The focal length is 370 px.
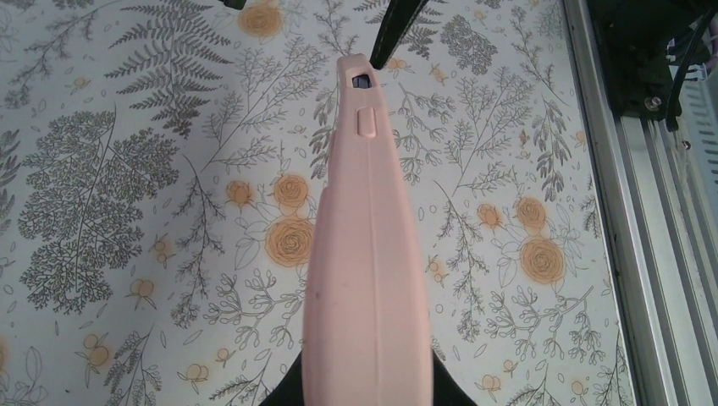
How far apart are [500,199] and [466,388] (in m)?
0.153

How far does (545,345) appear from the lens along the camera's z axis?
0.909 feet

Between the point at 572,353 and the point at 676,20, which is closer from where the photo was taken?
the point at 572,353

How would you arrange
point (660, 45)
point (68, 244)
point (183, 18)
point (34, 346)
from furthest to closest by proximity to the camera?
point (660, 45)
point (183, 18)
point (68, 244)
point (34, 346)

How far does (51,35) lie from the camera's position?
30.6 cm

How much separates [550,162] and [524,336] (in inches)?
6.21

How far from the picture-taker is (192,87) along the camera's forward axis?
308 mm

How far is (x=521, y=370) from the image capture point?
26.8cm

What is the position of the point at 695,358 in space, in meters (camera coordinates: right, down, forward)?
(0.265, 0.124, 0.287)

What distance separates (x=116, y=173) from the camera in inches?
10.81

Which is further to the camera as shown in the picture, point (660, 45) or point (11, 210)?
point (660, 45)

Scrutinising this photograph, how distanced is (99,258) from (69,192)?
5.7 centimetres

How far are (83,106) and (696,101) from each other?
58.2 centimetres

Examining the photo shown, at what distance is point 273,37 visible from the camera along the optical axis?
1.108ft

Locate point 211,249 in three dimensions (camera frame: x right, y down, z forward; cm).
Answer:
(-10.9, 3.4, 26.6)

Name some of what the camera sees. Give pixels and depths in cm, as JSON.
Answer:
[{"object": "pink phone case", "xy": [368, 279], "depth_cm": 6.2}, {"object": "aluminium rail", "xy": [626, 255], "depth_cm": 31.2}]

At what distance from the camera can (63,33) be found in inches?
12.14

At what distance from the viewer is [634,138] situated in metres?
0.355
